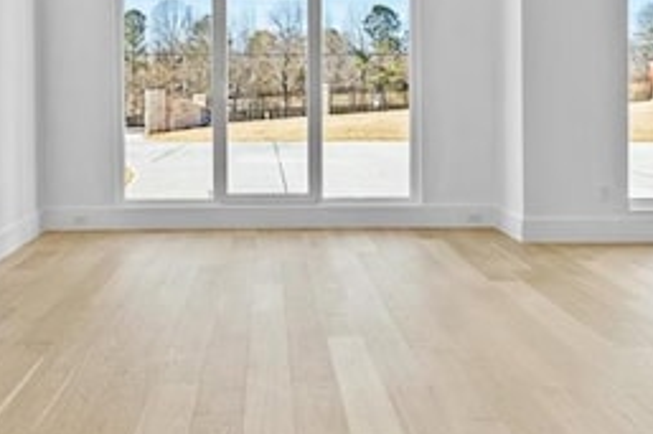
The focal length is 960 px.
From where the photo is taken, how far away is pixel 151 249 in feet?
22.9

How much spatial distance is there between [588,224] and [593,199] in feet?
0.63

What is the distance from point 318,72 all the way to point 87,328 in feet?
12.5

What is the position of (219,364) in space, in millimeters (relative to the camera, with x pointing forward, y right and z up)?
(4155, -455, -611)

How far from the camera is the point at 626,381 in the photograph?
3986 millimetres

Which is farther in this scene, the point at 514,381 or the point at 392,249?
the point at 392,249

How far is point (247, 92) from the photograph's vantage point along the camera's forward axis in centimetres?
792

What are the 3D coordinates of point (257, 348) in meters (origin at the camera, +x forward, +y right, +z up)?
(4.39, -0.31, -0.58)

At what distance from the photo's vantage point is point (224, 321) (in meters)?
4.90

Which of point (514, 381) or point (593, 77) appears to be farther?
point (593, 77)

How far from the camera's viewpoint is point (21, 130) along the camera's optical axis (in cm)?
704

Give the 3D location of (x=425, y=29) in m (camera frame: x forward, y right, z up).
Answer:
(7.87, 0.81, 1.55)

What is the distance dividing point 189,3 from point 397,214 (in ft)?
8.06

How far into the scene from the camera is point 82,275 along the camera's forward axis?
238 inches

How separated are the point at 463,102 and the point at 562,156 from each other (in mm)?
1012

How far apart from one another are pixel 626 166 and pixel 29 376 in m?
4.95

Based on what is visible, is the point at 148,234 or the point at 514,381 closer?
the point at 514,381

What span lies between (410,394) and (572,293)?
215 centimetres

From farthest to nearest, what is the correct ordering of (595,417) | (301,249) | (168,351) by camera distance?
(301,249) → (168,351) → (595,417)

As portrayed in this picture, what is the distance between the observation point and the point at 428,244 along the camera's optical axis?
7242 millimetres

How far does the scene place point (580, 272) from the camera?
6244 mm

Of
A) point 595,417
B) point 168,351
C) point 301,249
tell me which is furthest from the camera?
point 301,249

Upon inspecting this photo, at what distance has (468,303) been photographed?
5.35 m
